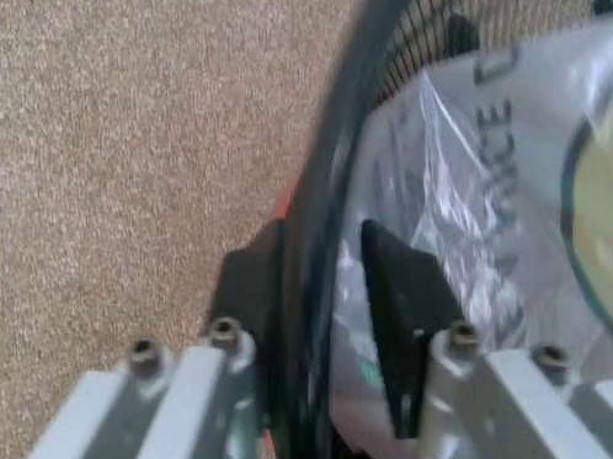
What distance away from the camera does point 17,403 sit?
0.268m

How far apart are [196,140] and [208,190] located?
0.032m

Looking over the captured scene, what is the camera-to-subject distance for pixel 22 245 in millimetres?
278

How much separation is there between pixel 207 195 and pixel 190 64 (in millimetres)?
82

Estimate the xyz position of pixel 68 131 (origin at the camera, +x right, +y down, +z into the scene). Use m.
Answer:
(-0.178, -0.055, 0.294)

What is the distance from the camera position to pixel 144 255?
30.4cm

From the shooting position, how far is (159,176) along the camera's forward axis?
31.3 cm

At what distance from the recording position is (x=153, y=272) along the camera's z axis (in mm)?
305

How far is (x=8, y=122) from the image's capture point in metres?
0.282

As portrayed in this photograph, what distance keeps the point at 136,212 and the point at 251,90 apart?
122 mm

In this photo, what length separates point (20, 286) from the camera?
0.903 feet

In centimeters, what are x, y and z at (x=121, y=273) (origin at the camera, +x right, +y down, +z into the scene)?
(-14.1, 2.5, 29.8)

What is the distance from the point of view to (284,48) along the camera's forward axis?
0.356 metres

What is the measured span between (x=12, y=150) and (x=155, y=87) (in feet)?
0.351

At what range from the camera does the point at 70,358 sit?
0.923ft

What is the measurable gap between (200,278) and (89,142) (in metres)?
0.114

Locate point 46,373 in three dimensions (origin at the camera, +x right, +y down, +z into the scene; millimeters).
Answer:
(-186, 77, 275)
